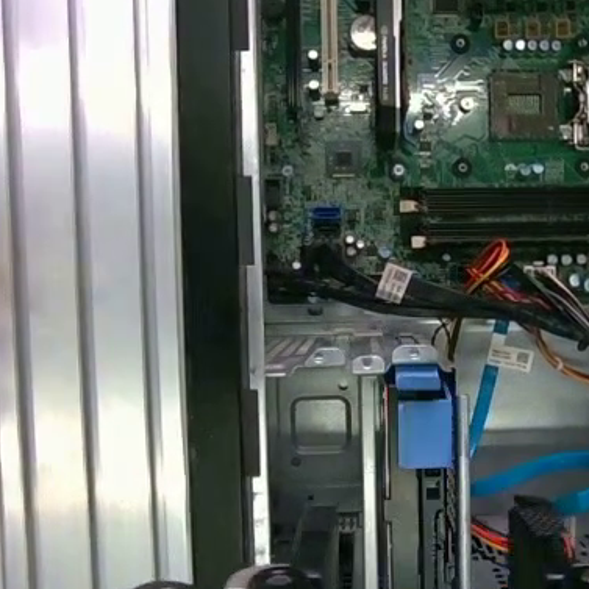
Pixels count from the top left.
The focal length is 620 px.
I'd like the real length of the blue bracket at (425,411), please. In millimeters, please. Answer: 40
